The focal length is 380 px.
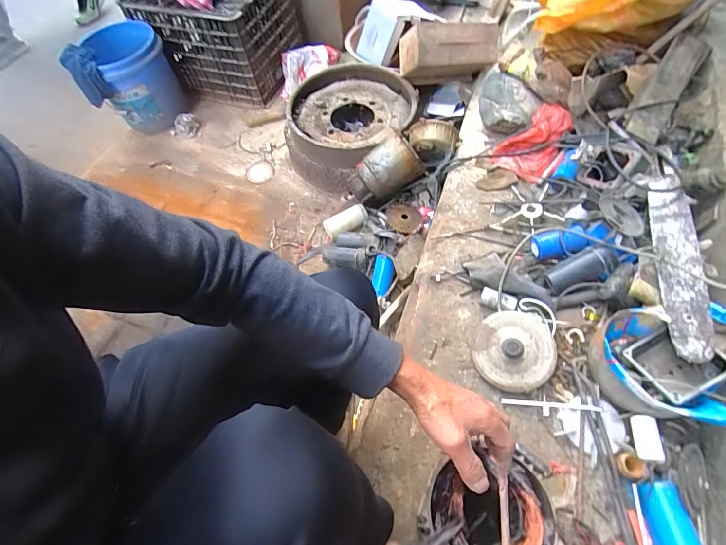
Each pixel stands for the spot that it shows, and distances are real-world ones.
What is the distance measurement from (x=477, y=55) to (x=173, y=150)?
111.2cm

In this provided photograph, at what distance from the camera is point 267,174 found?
1.304m

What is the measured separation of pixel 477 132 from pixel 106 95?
126.1 cm

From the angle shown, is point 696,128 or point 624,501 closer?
point 624,501

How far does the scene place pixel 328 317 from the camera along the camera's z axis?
397mm

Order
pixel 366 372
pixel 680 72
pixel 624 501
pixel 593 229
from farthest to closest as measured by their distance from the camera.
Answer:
pixel 680 72 → pixel 593 229 → pixel 624 501 → pixel 366 372

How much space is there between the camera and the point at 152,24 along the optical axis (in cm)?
139.9

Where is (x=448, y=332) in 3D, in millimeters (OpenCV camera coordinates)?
(173, 121, 777)

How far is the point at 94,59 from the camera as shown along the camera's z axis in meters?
1.255

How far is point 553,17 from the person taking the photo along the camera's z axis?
893mm

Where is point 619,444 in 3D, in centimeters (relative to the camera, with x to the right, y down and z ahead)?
(42.1, 28.1, 62.9)

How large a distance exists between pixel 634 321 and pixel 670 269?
0.109 metres

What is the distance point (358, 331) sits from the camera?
0.410 metres

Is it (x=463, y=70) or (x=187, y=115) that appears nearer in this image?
(x=463, y=70)

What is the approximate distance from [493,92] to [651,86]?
34.9 centimetres

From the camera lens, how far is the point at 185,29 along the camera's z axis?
1356 mm

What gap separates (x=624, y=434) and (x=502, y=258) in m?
0.381

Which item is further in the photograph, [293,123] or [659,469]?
[293,123]

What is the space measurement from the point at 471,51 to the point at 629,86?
1.588ft

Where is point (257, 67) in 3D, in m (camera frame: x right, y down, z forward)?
(-0.398, -0.773, 1.449)

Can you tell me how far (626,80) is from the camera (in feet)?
2.823

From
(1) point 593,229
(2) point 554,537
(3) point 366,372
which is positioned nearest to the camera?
(3) point 366,372

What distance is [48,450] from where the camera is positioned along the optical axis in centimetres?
24.8
